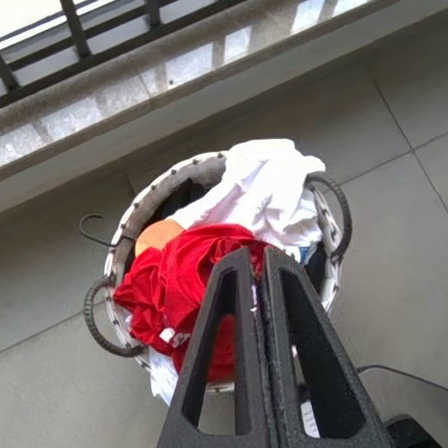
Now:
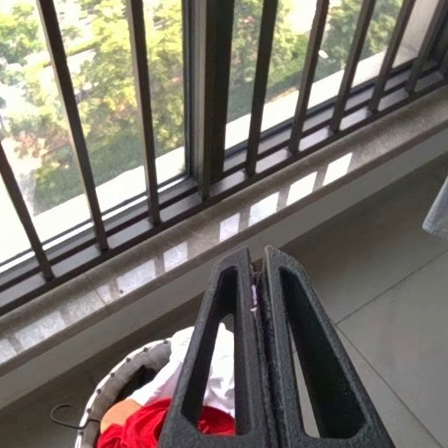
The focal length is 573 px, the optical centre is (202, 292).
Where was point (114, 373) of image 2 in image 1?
[156, 186]
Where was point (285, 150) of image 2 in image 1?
out of view
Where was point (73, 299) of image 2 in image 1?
[112, 85]
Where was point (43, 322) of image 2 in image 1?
[75, 110]
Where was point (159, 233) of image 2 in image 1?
[224, 10]
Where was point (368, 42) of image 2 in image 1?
out of view
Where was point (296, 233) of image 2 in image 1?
[393, 28]
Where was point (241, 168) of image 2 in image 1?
out of view
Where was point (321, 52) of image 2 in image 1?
out of view
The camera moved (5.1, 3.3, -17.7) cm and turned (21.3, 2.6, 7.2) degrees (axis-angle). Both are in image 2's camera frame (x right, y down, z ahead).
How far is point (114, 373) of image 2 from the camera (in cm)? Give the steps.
Same point in image 1: (156, 186)
Lens distortion: small
With the camera's turn undone = (156, 186) rotated by (-21.3, -2.6, -7.2) degrees = (130, 409)
Shift in y = 409 - 373 = 36 px
Pixels from centre = 409 - 292 = 117 px
Depth = (focal length * move down - pixels from centre * move ahead) / shift = (573 * 3.3 - 117 * (-17.7)) / 36 = (1890.9 - (-2070.9)) / 36 = 3961.8 / 36 = 110.1 cm
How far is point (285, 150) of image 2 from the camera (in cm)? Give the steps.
Same point in image 1: out of view, so can't triangulate
Depth by eye: about 136.6 cm
